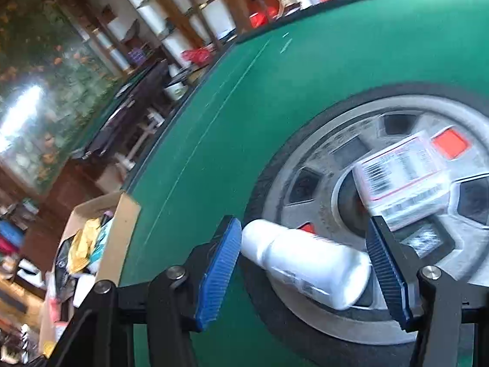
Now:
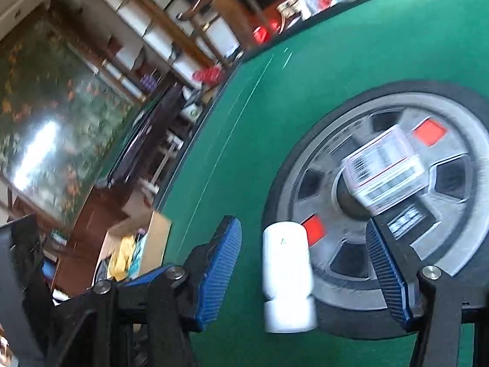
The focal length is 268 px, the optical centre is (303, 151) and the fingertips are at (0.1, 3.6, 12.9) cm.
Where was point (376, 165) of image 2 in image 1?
[398, 176]
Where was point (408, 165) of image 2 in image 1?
[436, 182]
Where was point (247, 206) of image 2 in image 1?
[227, 201]
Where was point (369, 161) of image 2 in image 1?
[388, 171]
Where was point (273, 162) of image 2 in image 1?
[262, 154]
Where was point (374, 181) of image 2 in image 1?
[394, 196]
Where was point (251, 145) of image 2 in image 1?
[238, 133]
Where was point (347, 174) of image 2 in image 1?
[361, 182]
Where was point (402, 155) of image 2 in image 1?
[430, 169]
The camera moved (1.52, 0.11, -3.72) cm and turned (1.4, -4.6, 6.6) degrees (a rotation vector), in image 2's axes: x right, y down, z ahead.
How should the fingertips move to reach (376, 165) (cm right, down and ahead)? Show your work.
In image 1: (398, 176)
Lens distortion: small
Without the rotation = (398, 176) rotated by (-1.4, 4.6, -6.6) degrees = (426, 171)
Shift in x = 426 - 376 = 50 px
Pixels from centre = 426 - 303 = 123 px
Depth = (focal length · move right - pixels from centre · move ahead) / shift = (268 · 1.52 - 123 · (-3.72)) / 50 = (407.36 - (-457.56)) / 50 = 864.92 / 50 = 17.3 cm
Right of the camera ≈ 4.9 cm
Down from the camera ≈ 0.9 cm
From the fingertips = (right, down, depth) - fingertips = (4.9, 0.9, 17.3) - (0.1, 3.6, 12.9) = (4.8, -2.7, 4.4) cm
Would the fingertips close on that exact spot? no
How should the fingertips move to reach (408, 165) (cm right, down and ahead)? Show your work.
In image 1: (436, 182)
Lens distortion: too large to triangulate
Depth ≈ 16.0 cm
Right of the camera ≈ 6.7 cm
Down from the camera ≈ 0.9 cm
From the fingertips = (right, down, depth) - fingertips = (6.7, 0.9, 16.0) - (0.1, 3.6, 12.9) = (6.6, -2.7, 3.1) cm
Would the fingertips close on that exact spot? no
